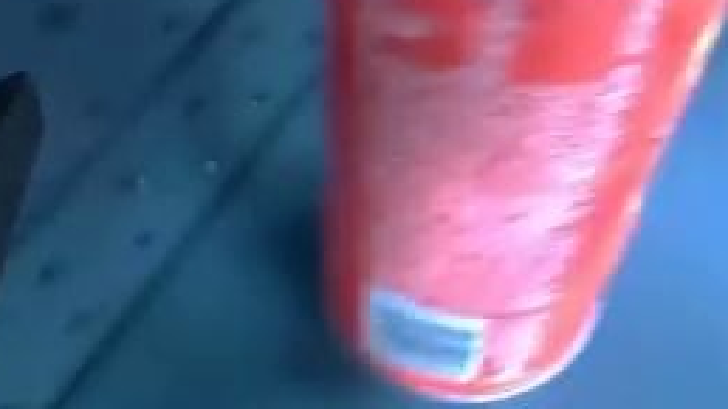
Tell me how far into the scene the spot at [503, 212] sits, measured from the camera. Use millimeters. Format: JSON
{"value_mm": 137}
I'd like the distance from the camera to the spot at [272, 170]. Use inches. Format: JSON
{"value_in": 9.3}
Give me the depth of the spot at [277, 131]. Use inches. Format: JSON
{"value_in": 9.6}
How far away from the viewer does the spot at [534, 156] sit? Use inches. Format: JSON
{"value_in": 4.9}
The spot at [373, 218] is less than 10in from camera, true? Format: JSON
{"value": true}
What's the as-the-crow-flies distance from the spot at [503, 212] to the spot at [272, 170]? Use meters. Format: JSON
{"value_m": 0.108}
